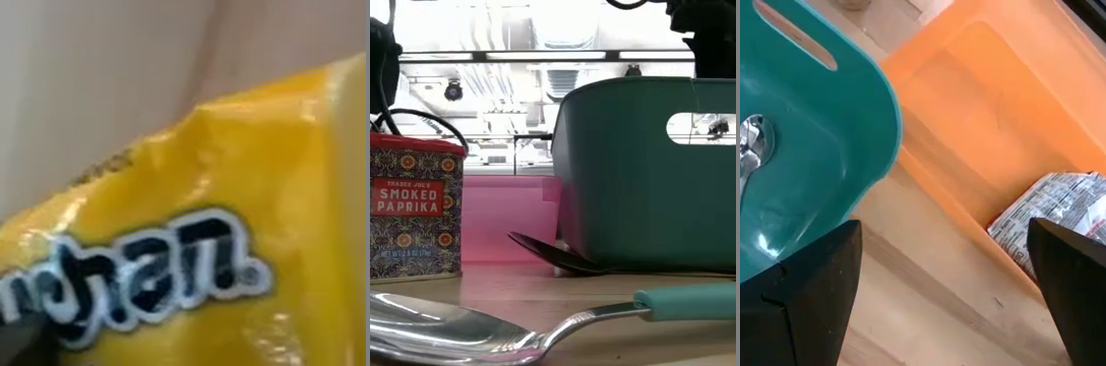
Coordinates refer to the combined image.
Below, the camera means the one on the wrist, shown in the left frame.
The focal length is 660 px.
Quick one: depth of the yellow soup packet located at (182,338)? Around 84 millimeters.
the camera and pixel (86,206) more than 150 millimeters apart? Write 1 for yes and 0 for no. 0
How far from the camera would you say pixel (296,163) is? Somewhere near 76 millimeters.
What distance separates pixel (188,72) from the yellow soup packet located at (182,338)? Just about 47 millimeters.
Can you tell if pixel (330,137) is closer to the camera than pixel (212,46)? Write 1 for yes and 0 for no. 1
